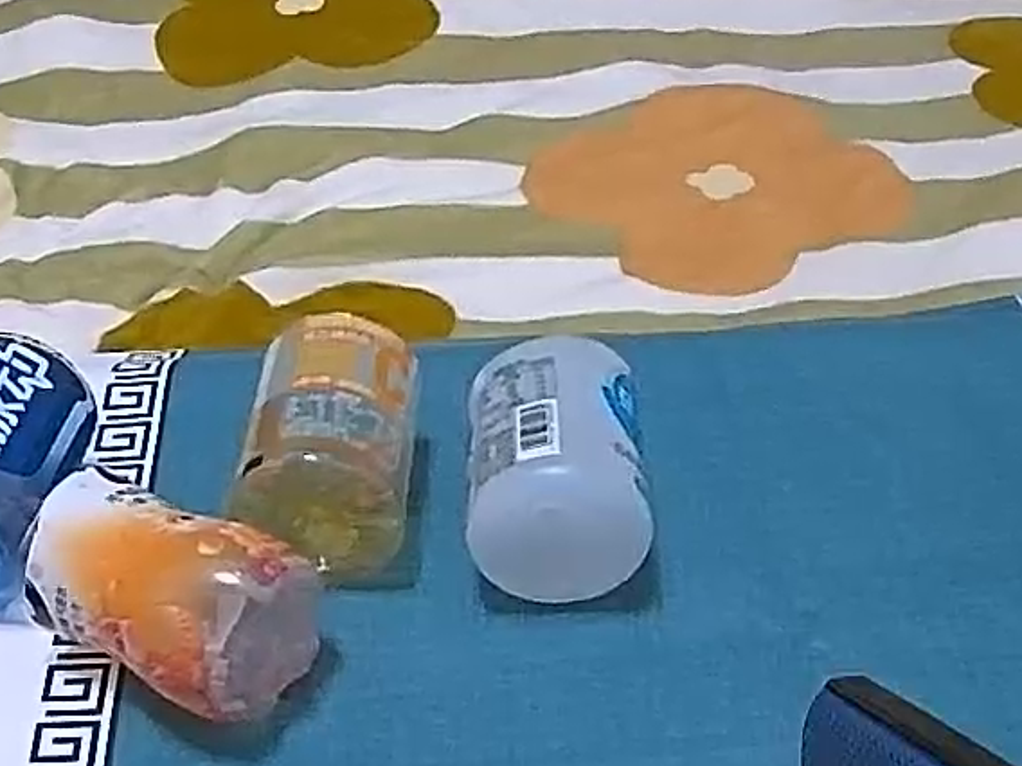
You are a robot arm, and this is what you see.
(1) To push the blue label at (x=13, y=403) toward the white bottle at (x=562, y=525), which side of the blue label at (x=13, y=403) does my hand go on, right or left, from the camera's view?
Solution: Left
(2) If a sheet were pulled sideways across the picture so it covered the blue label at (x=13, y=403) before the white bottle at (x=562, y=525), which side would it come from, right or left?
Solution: Left
